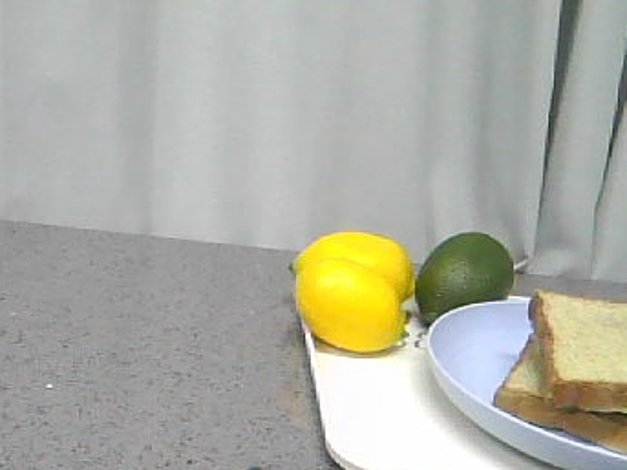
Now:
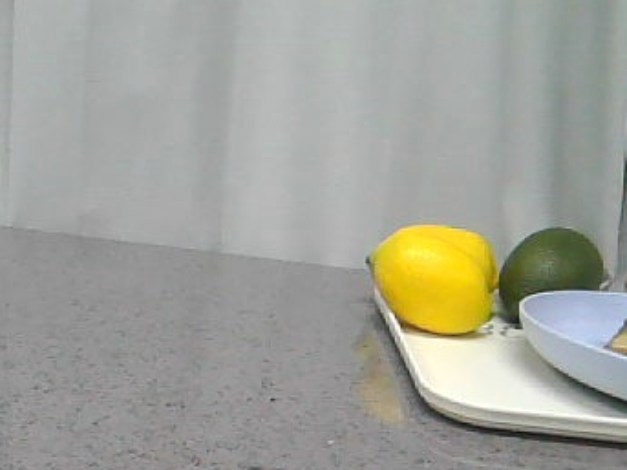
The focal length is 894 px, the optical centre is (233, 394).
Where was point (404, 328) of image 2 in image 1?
[321, 347]
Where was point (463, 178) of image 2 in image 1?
[389, 162]
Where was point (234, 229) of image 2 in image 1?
[164, 211]
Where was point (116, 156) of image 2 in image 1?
[41, 141]
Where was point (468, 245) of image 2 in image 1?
[385, 259]
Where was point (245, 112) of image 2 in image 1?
[171, 97]
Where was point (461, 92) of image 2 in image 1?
[387, 79]
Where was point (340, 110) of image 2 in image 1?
[267, 96]
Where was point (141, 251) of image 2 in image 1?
[71, 238]
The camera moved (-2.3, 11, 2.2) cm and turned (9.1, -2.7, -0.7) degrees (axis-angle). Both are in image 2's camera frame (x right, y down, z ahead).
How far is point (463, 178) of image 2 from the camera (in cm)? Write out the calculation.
Match in image 1: (389, 162)
Lens distortion: small
Corrected for the turn = (389, 162) rotated by (-9.1, 2.7, 0.7) degrees = (430, 309)
Disparity in y = 309 - 178 = 131 px
Pixels from centre = 309 - 394 = -85 px
Depth = (focal length · move down - pixels from centre · move ahead) / disparity = (894 · 11 - (-85) · 2.2) / 131 = (9834 - (-187)) / 131 = 10021 / 131 = 76.5 cm
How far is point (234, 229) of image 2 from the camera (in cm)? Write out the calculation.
Match in image 1: (164, 211)
Lens distortion: small
Corrected for the turn = (164, 211) rotated by (-9.1, 2.7, 0.7) degrees = (209, 355)
Disparity in y = 355 - 229 = 126 px
Pixels from centre = 355 - 394 = -39 px
Depth = (focal length · move down - pixels from centre · move ahead) / disparity = (894 · 11 - (-39) · 2.2) / 126 = (9834 - (-85.8)) / 126 = 9919.8 / 126 = 78.7 cm
